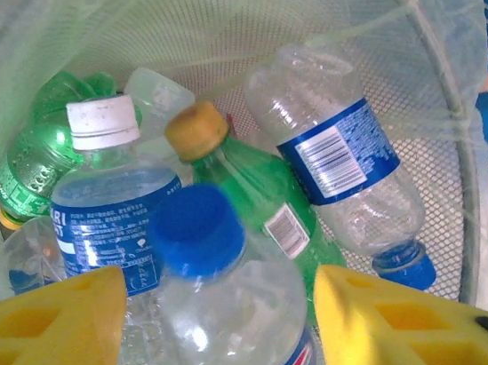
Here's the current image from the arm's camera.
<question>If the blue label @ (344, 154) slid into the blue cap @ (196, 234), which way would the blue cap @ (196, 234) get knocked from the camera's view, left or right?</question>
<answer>left</answer>
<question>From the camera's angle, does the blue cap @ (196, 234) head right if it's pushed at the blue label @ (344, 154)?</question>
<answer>yes</answer>
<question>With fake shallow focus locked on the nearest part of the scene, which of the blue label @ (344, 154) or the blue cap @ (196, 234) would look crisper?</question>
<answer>the blue cap</answer>
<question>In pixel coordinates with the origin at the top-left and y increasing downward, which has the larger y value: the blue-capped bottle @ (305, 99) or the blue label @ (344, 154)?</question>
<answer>the blue label</answer>
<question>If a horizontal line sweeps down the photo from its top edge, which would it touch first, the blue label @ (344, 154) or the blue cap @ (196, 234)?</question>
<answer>the blue label</answer>
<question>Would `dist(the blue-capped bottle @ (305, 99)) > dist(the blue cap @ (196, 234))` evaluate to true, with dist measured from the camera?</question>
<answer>yes</answer>
